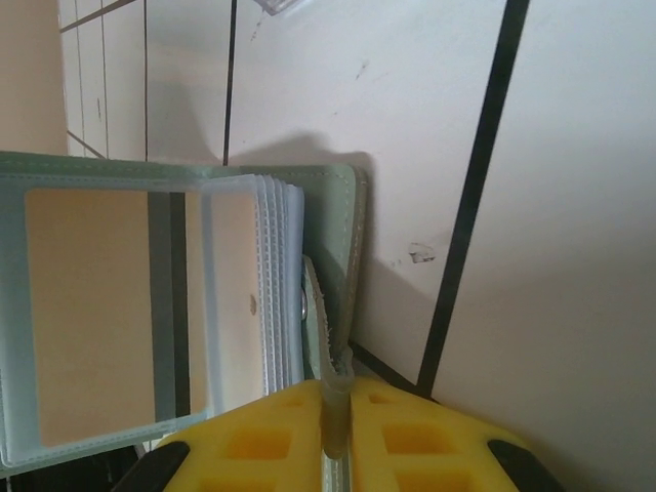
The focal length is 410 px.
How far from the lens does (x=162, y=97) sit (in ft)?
0.636

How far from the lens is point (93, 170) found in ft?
0.346

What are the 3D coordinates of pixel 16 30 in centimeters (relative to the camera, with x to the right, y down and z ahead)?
(-33.8, -23.9, 43.7)

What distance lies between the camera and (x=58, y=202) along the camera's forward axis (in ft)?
0.333

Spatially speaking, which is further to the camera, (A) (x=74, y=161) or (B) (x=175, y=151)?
(B) (x=175, y=151)

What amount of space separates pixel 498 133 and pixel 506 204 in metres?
0.012

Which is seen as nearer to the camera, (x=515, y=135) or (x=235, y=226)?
(x=515, y=135)

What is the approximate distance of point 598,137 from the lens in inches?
2.20

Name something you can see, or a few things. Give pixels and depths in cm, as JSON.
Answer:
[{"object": "orange-yellow credit card", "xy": [97, 313], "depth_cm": 11.1}, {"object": "holder", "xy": [354, 220], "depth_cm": 9.3}]

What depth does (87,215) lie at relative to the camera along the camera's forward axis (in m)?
0.106

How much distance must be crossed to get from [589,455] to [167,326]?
10.8cm

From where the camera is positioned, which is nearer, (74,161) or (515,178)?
(515,178)

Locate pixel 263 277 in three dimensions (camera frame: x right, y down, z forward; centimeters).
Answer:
(-1.5, 0.6, 9.7)

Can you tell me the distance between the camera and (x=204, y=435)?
2.59 inches

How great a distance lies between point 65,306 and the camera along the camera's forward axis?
0.348 ft

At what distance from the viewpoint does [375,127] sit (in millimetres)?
88

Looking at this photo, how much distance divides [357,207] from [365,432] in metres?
0.047
